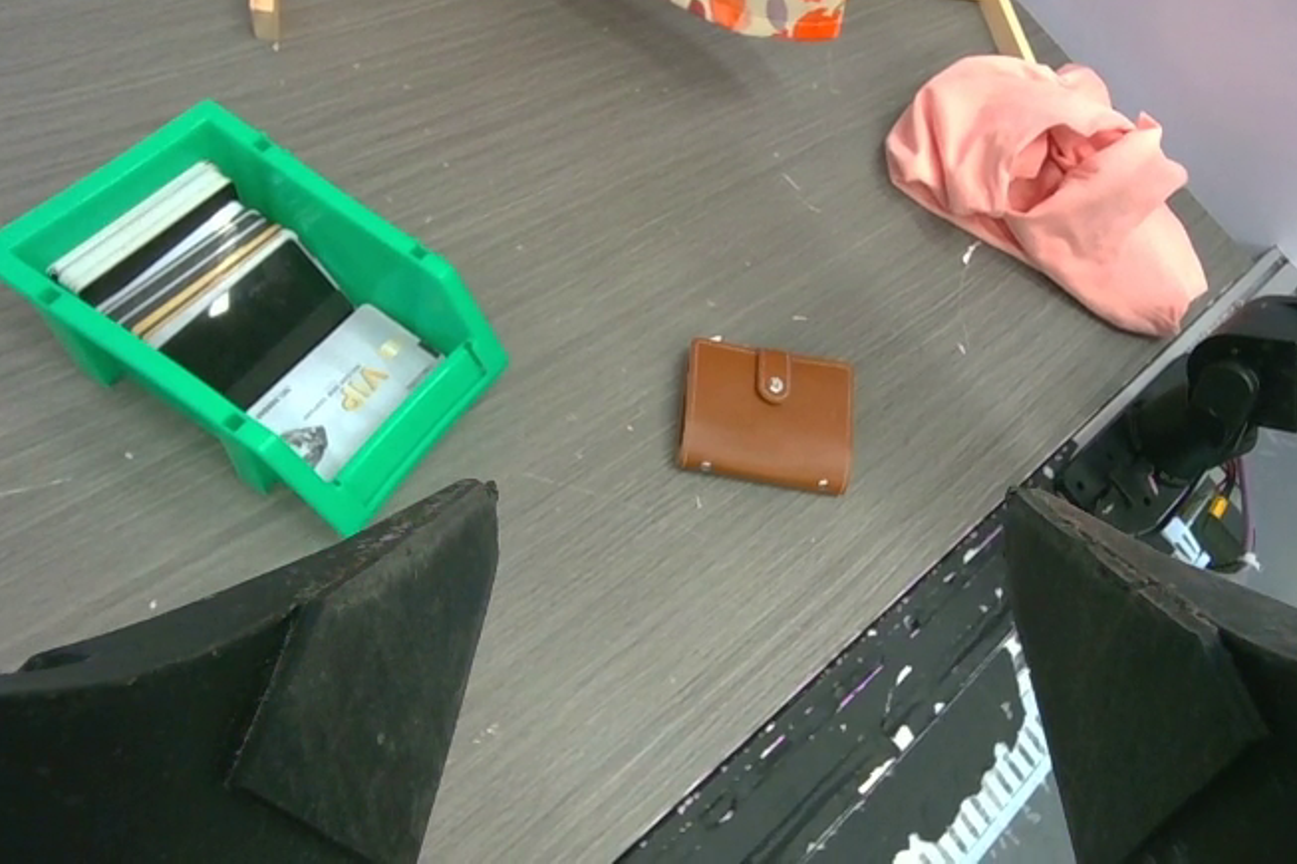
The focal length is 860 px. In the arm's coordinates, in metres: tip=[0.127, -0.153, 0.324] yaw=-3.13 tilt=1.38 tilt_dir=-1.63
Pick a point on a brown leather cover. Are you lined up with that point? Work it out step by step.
Brown leather cover: pixel (771, 398)
Spot straight below the gripper: (527, 722)
Error right in the image ≈ 0.116 m
Error up in the image ≈ 0.185 m
Image right, in the arm's axes = (cos(yaw), sin(yaw)) = (cos(-3.13), sin(-3.13)) = (-1.000, -0.012)
Image up, in the arm's axes = (-sin(yaw), cos(yaw)) = (0.012, -1.000)
Move = error right × image right + error up × image up = 0.116 × (-1.000, -0.012) + 0.185 × (0.012, -1.000) = (-0.114, -0.186) m
Target = tip + move = (0.127, -0.153) + (-0.114, -0.186) = (0.013, -0.339) m
Length of the move = √((-0.114)² + (-0.186)²) = 0.218 m
Lined up (within 0.02 m)? 0.218 ≥ 0.02, so no
